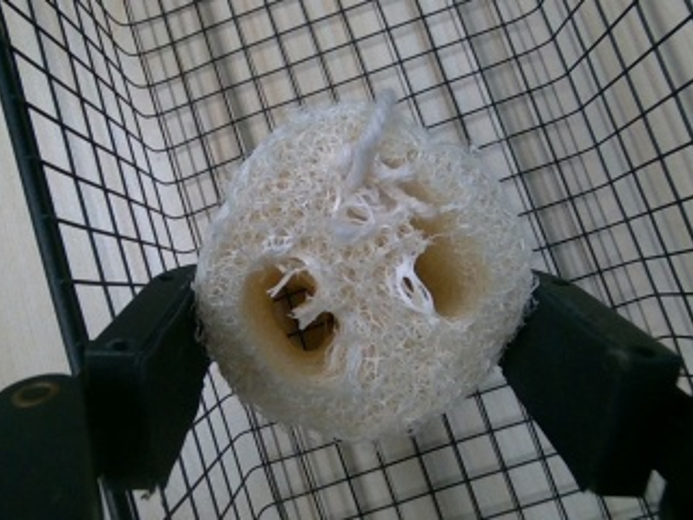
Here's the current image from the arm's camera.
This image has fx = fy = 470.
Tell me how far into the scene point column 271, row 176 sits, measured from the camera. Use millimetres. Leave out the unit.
69

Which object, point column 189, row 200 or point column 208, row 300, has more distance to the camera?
point column 189, row 200

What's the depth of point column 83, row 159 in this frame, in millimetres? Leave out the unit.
172

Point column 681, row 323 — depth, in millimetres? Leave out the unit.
165

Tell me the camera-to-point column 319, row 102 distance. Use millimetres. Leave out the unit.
172

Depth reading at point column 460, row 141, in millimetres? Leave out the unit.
170

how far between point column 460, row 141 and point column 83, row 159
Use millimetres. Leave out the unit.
140

